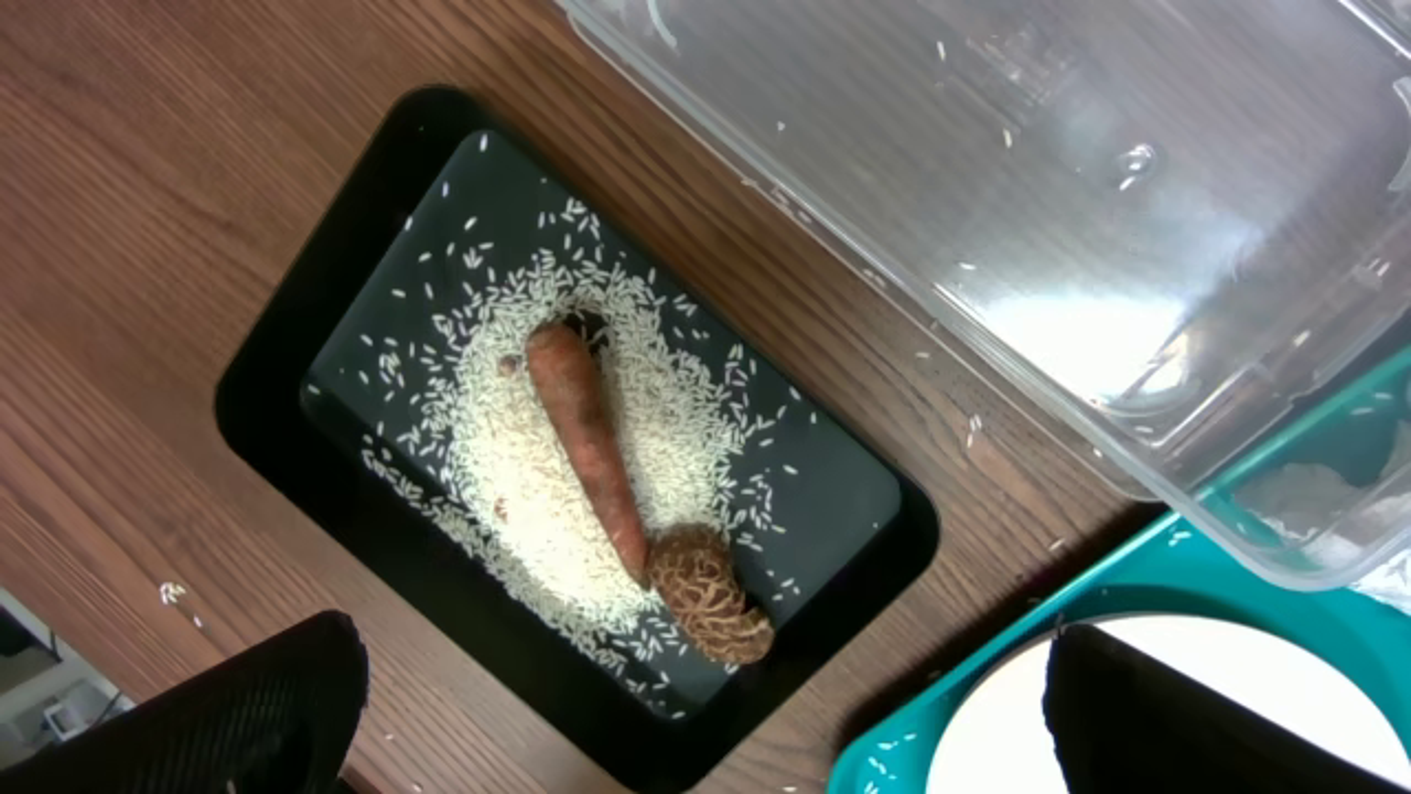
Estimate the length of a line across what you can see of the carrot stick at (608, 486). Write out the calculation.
Actual size ≈ 12.0 cm
Endpoints: (545, 327), (646, 581)
Size in pixels = √((646 − 545)² + (581 − 327)²) = 273 px
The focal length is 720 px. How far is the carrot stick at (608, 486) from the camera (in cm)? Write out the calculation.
Depth = focal length × actual size ÷ size in pixels = 720 × 12.0 ÷ 273 = 31.6 cm
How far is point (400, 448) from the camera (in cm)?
34.1
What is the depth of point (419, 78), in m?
0.30
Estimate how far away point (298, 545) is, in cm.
36.1
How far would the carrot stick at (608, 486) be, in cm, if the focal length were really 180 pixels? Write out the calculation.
Depth = focal length × actual size ÷ size in pixels = 180 × 12.0 ÷ 273 = 7.9 cm
